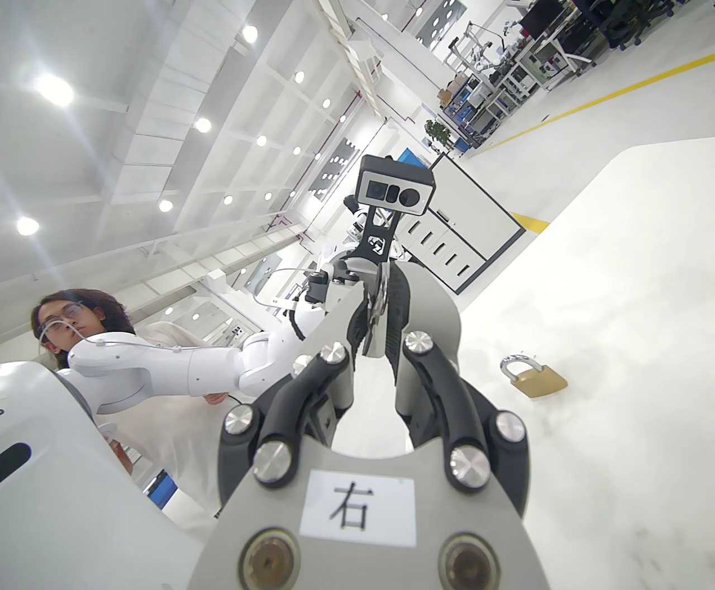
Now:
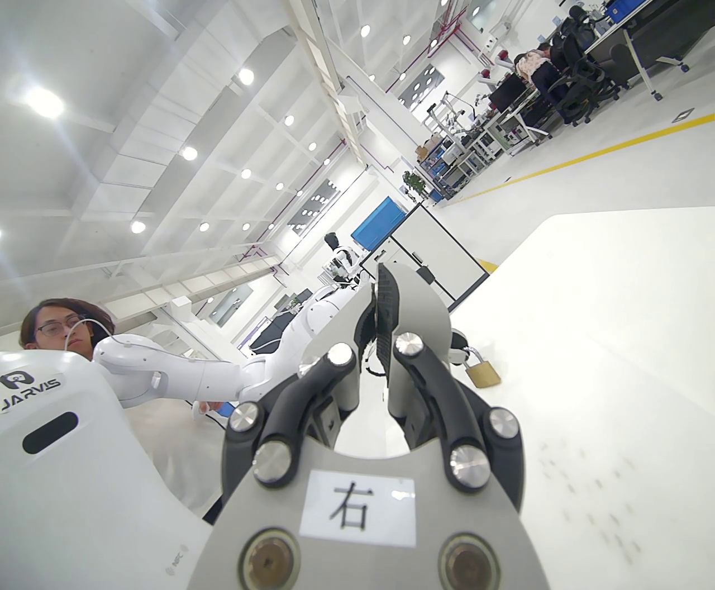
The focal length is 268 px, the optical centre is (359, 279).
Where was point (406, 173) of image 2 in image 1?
[429, 122]
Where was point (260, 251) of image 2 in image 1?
[284, 220]
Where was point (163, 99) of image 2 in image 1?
[169, 70]
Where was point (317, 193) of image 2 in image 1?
[335, 154]
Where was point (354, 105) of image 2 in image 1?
[367, 50]
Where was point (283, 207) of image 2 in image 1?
[302, 173]
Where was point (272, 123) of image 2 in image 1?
[282, 82]
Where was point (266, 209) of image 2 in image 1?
[286, 176]
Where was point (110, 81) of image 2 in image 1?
[109, 58]
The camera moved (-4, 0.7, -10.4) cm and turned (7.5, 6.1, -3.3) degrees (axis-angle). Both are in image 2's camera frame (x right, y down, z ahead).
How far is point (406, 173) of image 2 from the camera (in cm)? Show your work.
Match in image 1: (429, 122)
Lens distortion: small
Corrected for the turn = (429, 122) rotated by (-7.5, -6.1, 3.3) degrees = (403, 172)
Parallax in x = 403 - 406 = -3 px, too small to triangulate
Estimated depth: about 565.8 cm
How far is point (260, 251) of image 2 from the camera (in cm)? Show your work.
Match in image 1: (284, 220)
Lens distortion: small
Corrected for the turn = (284, 220) rotated by (-7.5, -6.1, 3.3) degrees = (257, 249)
Parallax in x = 257 - 260 = -3 px, too small to triangulate
Estimated depth: about 603.2 cm
